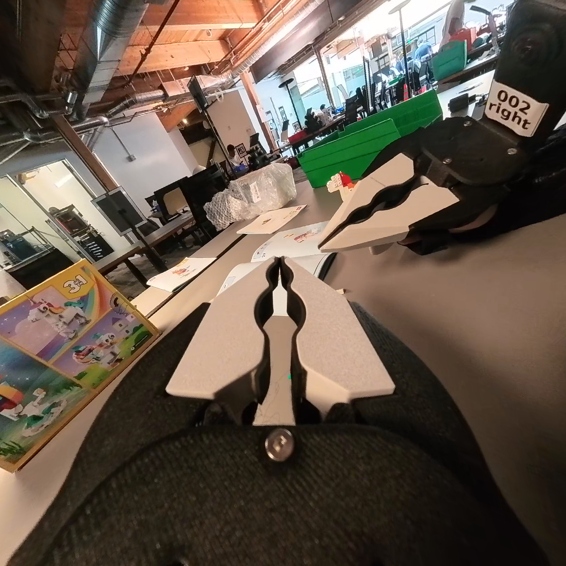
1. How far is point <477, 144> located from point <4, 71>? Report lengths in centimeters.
573.0 centimeters
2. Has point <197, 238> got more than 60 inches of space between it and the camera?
yes
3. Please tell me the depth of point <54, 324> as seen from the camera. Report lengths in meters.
0.271 meters
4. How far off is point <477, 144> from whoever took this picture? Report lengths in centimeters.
17.8 centimeters
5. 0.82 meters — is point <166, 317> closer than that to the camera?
yes
